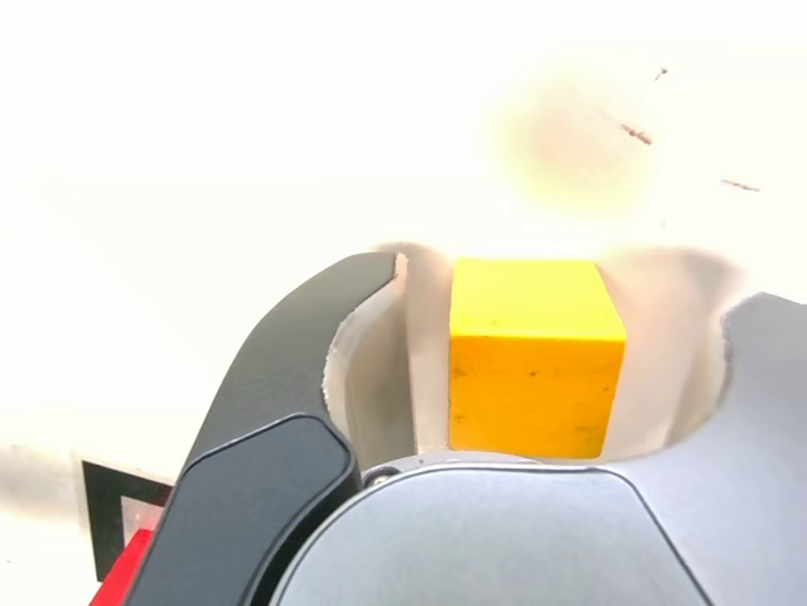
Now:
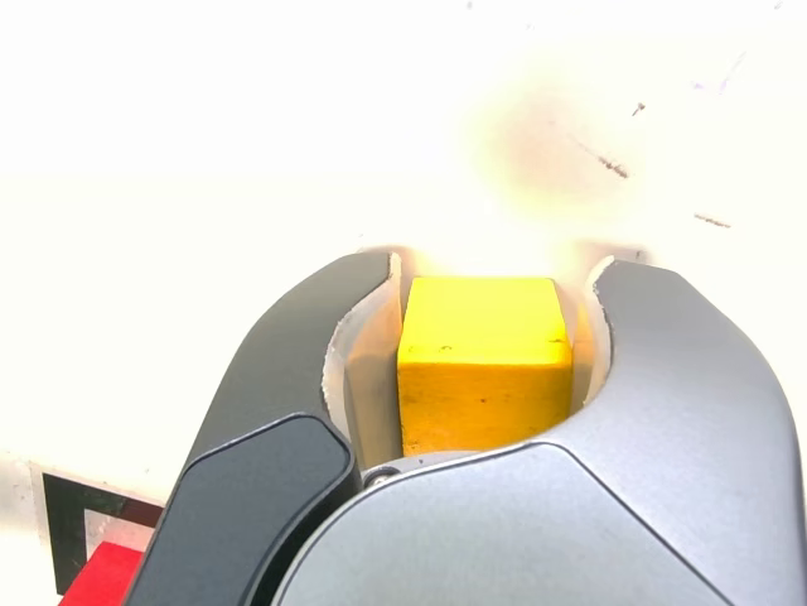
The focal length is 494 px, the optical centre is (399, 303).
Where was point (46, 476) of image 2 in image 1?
[85, 464]
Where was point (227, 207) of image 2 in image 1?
[254, 191]
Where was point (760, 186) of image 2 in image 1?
[790, 147]
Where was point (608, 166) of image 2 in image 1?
[631, 133]
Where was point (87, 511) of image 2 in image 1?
[124, 499]
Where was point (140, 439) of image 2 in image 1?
[173, 426]
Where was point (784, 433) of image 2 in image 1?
out of view
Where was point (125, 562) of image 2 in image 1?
hidden
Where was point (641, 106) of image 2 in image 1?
[663, 71]
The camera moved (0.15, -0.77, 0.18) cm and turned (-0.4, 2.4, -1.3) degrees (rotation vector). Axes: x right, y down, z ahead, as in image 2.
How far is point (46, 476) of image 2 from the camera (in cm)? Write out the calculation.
Same point in image 1: (85, 464)
Lens distortion: small
With the camera's turn undone = (85, 464) rotated by (0.4, -2.4, 1.3) degrees = (52, 457)
Shift in y = 457 − 476 = -19 px
Pixels from centre = 457 − 303 = 154 px
Depth = (focal length × move down − pixels from centre × move ahead) ÷ shift = (494 × (-0.77) − 154 × 0.18) ÷ (-19) = (-380.38 − 27.72) ÷ (-19) = -408.1 ÷ (-19) = 21.5 cm
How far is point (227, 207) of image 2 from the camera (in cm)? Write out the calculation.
Same point in image 1: (254, 191)
Lens distortion: small
With the camera's turn undone = (254, 191) rotated by (0.4, -2.4, 1.3) degrees = (234, 182)
Shift in y = 182 − 207 = -25 px
Pixels from centre = 182 − 303 = -121 px
Depth = (focal length × move down − pixels from centre × move ahead) ÷ shift = (494 × (-0.77) − (-121) × 0.18) ÷ (-25) = (-380.38 − (-21.78)) ÷ (-25) = -358.6 ÷ (-25) = 14.3 cm
